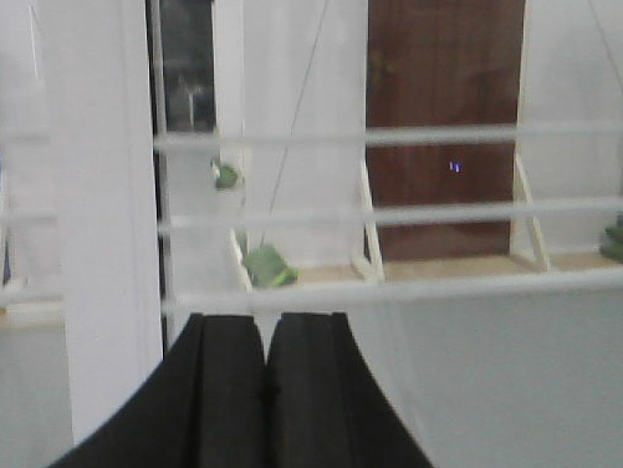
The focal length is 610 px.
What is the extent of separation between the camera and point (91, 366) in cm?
52.0

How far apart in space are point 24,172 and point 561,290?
0.483 metres

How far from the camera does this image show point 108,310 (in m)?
0.509

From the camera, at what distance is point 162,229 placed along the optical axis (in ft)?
1.653

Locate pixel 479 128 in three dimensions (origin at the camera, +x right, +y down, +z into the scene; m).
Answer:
(0.151, -0.096, 0.566)

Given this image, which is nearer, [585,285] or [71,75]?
[71,75]

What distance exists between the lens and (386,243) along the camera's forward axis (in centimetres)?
56.6

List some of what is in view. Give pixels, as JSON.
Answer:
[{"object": "brown door", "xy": [447, 90]}]

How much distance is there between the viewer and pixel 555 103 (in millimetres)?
548

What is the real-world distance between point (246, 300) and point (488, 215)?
24.3 centimetres

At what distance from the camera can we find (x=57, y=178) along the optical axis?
0.481m

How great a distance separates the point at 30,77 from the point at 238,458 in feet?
1.581

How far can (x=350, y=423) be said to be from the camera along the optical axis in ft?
0.285

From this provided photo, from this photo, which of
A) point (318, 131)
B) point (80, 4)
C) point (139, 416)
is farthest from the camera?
point (318, 131)

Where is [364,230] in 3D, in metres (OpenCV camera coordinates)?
(0.047, -0.003, 0.555)

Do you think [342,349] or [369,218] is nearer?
[342,349]

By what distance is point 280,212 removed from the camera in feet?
1.728

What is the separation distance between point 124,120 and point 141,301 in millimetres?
151
